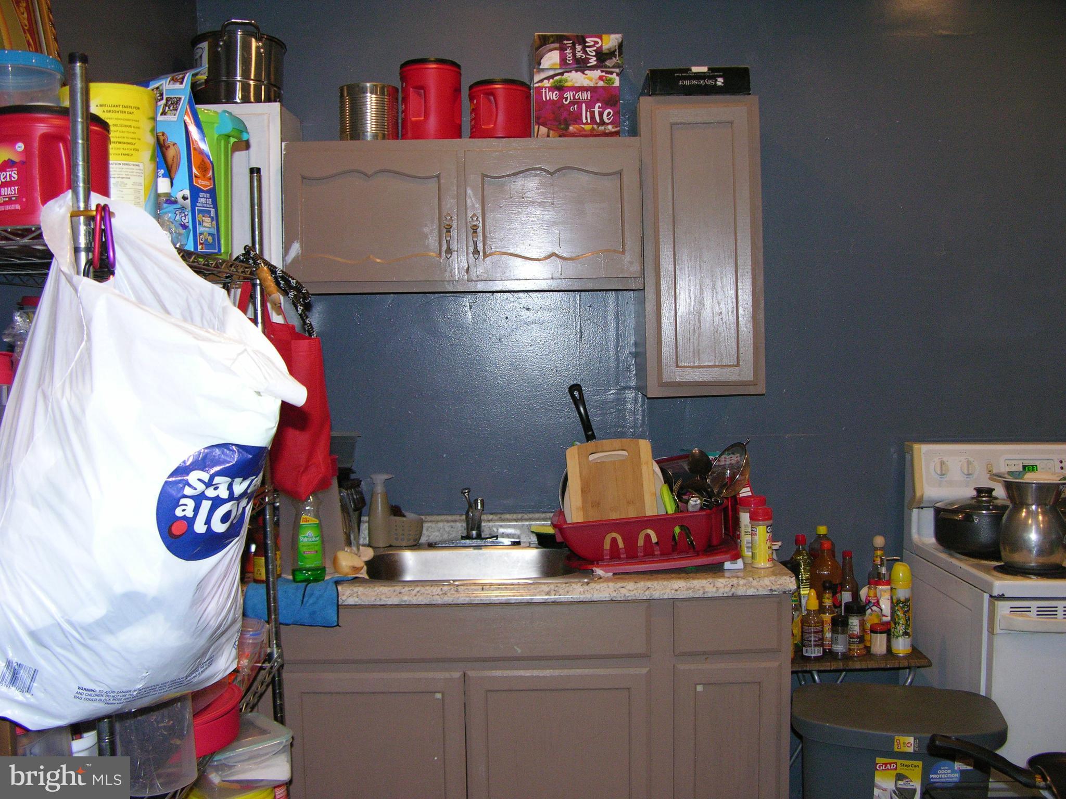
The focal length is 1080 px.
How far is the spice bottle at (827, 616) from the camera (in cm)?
274.7
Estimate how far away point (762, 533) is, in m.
2.575
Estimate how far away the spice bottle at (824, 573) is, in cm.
285.5
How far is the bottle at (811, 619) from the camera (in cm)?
269.9
